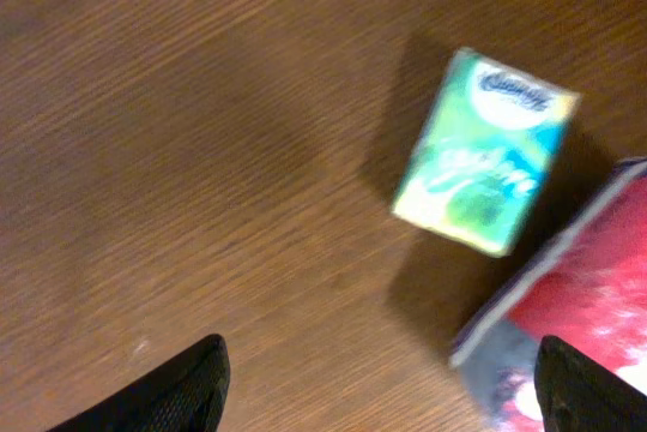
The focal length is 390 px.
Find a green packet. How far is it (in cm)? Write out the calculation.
Position in the image: (491, 136)
Endpoints: (450, 236), (518, 71)
Span in the image = √((518 − 450)² + (236 − 71)²) = 178 px
Actual span ≈ 7.3 cm
Depth = focal length × actual span ÷ span in the image = 390 × 7.3 ÷ 178 = 16.0 cm
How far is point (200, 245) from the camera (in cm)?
18.6
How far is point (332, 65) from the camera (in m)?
0.187
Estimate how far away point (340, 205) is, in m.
0.189
